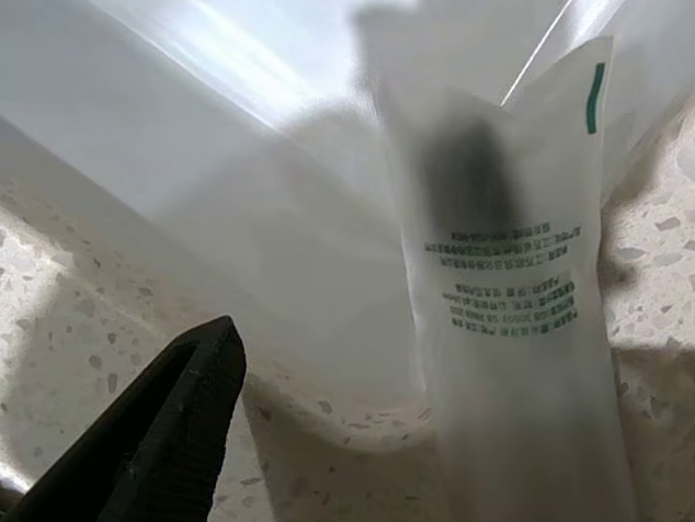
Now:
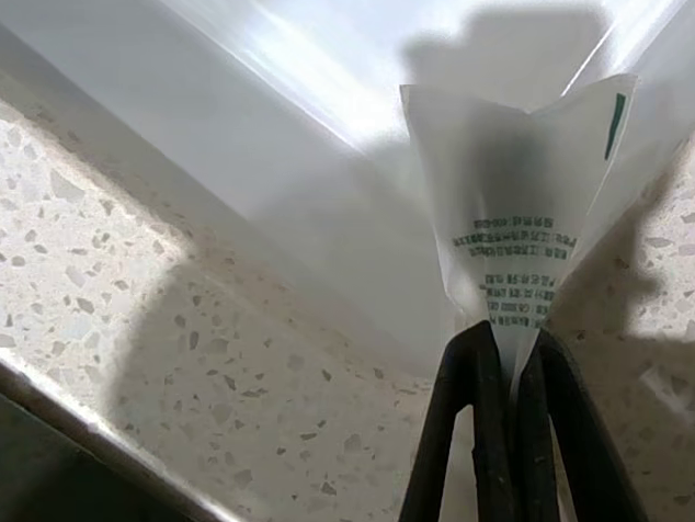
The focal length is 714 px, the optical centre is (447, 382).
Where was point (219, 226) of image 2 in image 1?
[134, 250]
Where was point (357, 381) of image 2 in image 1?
[302, 418]
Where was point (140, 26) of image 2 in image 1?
[41, 19]
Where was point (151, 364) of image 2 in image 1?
[67, 411]
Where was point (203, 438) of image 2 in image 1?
hidden
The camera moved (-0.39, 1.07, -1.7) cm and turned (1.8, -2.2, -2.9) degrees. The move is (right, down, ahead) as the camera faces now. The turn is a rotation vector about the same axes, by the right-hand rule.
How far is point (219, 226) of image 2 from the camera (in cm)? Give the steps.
Match in image 1: (134, 250)
Lens distortion: small
Without the rotation = (134, 250) rotated by (-1.8, 2.2, 2.9) degrees = (174, 260)
Disparity in x = 174 - 219 = -45 px
Pixels from centre = 174 - 447 = -273 px
Depth = (focal length * move right - pixels from centre * move ahead) / disparity = (714 * (-0.39) - (-273) * (-1.7)) / (-45) = (-278.46 - 464.1) / (-45) = -742.56 / (-45) = 16.5 cm
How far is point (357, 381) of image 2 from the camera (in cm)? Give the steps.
Match in image 1: (302, 418)
Lens distortion: small
Without the rotation = (302, 418) rotated by (-1.8, 2.2, 2.9) degrees = (328, 434)
Disparity in y = 434 - 381 = 53 px
Pixels from centre = 434 - 382 = 52 px
Depth = (focal length * move down - pixels from centre * move ahead) / disparity = (714 * 1.07 - 52 * (-1.7)) / 53 = (763.98 - (-88.4)) / 53 = 852.38 / 53 = 16.1 cm
